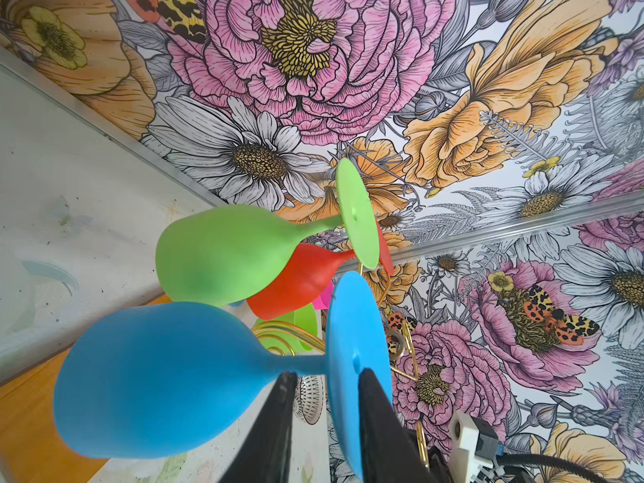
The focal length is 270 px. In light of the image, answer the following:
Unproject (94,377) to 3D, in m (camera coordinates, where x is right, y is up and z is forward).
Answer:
(-0.117, -0.065, 0.145)

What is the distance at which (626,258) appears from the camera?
0.682m

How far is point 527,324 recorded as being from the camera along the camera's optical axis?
2.393 feet

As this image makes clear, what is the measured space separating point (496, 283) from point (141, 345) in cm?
89.0

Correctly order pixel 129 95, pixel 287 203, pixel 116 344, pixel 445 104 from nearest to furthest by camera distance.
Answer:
pixel 116 344 → pixel 129 95 → pixel 445 104 → pixel 287 203

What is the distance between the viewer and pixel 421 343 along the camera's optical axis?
826 mm

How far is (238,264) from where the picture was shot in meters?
0.196

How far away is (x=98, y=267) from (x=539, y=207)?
974 mm

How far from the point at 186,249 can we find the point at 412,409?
81.3 centimetres

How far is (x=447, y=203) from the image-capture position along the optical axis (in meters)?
0.694

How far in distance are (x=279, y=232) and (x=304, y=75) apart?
27.0cm

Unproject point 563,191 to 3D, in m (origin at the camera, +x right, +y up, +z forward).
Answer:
(0.623, 0.120, 0.682)

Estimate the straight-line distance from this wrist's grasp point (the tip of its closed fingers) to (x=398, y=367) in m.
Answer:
0.830

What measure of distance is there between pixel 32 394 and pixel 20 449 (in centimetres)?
4.0

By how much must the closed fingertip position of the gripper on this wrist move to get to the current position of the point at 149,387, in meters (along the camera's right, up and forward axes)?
(-0.084, -0.018, 0.040)

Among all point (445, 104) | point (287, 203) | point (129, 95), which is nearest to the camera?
point (129, 95)

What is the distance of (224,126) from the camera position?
439 mm

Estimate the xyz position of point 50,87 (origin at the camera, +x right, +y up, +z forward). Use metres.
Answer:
(-0.344, 0.183, 0.347)

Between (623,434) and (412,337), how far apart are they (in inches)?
18.49

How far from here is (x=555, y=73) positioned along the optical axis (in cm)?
39.9

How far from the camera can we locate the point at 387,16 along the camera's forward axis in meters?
0.319

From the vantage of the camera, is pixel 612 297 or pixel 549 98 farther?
pixel 612 297

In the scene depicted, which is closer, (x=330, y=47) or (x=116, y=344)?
(x=116, y=344)

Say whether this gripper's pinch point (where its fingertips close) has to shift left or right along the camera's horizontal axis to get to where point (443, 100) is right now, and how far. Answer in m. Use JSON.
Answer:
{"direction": "right", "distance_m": 0.196}

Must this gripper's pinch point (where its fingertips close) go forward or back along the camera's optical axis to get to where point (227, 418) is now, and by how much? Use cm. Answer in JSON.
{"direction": "forward", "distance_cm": 4.8}

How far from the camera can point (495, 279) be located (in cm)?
79.5
